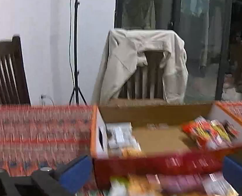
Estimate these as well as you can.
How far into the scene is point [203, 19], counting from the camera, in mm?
2382

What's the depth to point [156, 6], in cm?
208.2

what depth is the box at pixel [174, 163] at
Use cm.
35.0

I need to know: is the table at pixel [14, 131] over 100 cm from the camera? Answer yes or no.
No.

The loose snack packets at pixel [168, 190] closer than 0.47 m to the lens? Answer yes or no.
Yes.

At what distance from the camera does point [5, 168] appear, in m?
0.398

